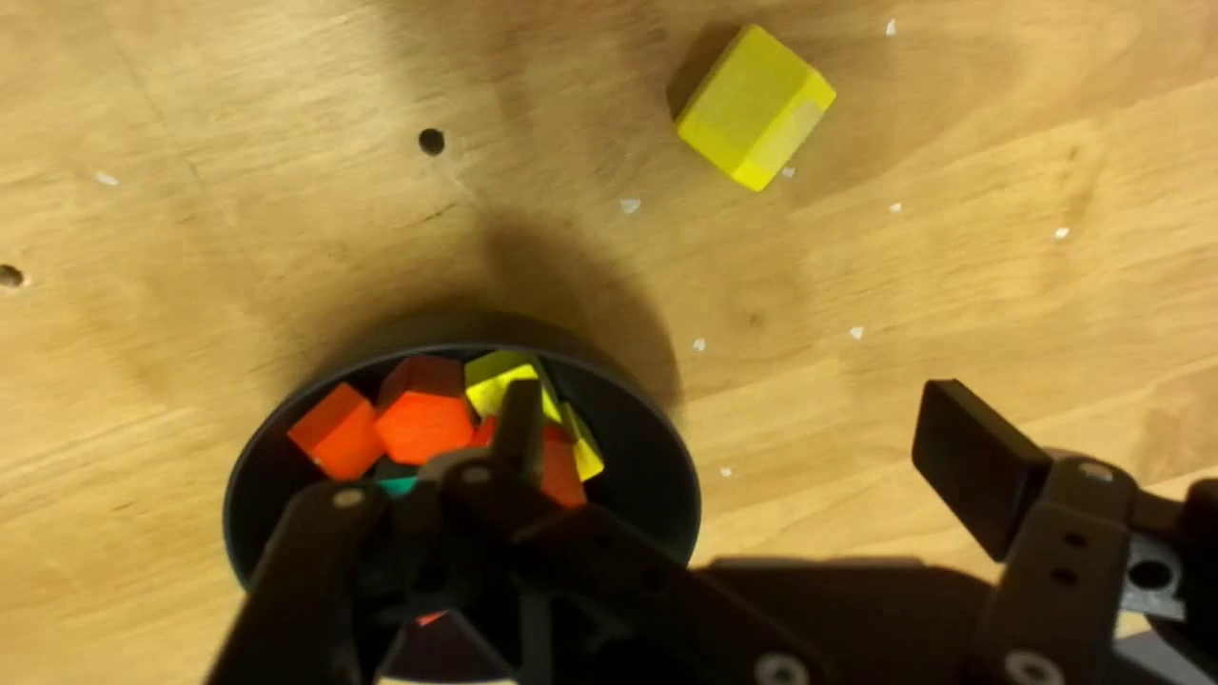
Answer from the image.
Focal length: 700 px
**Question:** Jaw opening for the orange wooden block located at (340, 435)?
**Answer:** 3.3 cm.

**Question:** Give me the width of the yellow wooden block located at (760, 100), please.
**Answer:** 3.8 cm.

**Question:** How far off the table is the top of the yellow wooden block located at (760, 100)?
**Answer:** 3.5 cm.

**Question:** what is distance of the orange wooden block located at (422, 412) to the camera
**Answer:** 27.3 cm.

